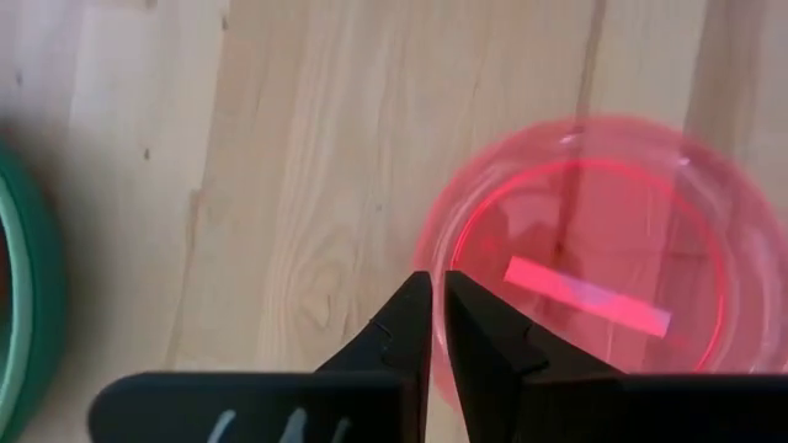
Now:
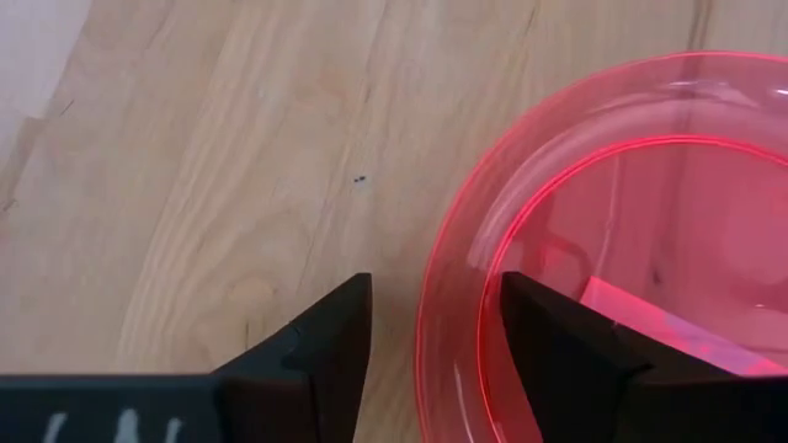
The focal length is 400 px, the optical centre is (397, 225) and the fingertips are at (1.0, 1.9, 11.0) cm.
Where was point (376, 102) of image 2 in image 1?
[384, 157]
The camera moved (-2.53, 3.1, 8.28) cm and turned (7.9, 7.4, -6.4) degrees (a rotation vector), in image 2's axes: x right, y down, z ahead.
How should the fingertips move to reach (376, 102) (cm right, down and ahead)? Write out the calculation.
Same point in image 1: (384, 157)
Lens distortion: small
Without the rotation = (384, 157) rotated by (-7.9, -7.4, 6.4) degrees = (337, 208)
Parallax in y = 208 - 102 = 106 px
Pixels from centre = 208 - 225 = -17 px
Depth = (focal length · move down - pixels from centre · move ahead) / parallax = (400 · 3.1 - (-17) · 8.28) / 106 = (1240 - (-140.76)) / 106 = 1380.76 / 106 = 13.0 cm
Right of the camera = (x - centre x) · depth / focal length = (376 - 397) · 13.0 / 400 = -0.7 cm
Down from the camera = (y - centre y) · depth / focal length = (102 - 225) · 13.0 / 400 = -4.0 cm
Offset = (right, down, depth) - fingertips = (-0.7, -4.0, 13.0) - (1.0, 1.9, 11.0) = (-1.7, -5.9, 2.0) cm
Between the fingers? no
